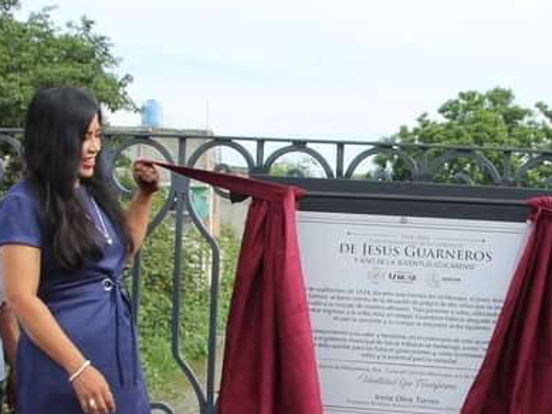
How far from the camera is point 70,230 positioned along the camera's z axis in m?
3.71

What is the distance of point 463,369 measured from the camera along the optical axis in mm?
3851

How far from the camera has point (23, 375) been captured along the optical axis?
3820mm

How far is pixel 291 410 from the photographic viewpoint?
3.86 m

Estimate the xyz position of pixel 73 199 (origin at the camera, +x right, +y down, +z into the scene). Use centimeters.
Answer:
(-62, -2, 377)

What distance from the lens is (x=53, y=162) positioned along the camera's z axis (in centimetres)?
374

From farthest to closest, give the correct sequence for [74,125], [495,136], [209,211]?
[495,136]
[209,211]
[74,125]

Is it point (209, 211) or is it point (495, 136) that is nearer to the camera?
point (209, 211)

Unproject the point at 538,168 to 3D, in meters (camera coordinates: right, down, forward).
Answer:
(0.88, -0.13, 3.90)

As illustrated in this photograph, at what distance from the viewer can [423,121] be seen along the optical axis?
1321 inches

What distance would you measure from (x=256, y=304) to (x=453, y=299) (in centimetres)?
65

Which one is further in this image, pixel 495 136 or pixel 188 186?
pixel 495 136

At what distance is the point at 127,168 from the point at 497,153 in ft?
5.15

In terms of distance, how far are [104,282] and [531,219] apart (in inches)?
54.1

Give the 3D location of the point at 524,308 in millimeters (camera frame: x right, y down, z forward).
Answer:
(791, 322, 3686)

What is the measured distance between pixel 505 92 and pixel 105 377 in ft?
106

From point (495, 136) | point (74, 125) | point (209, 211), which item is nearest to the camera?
point (74, 125)

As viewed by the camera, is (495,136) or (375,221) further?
(495,136)

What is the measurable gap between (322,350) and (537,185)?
3.02ft

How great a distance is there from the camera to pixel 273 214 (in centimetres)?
394

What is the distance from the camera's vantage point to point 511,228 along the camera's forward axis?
3782 mm

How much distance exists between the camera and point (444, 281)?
3.86 m

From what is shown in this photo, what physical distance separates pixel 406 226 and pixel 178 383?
11.7 ft
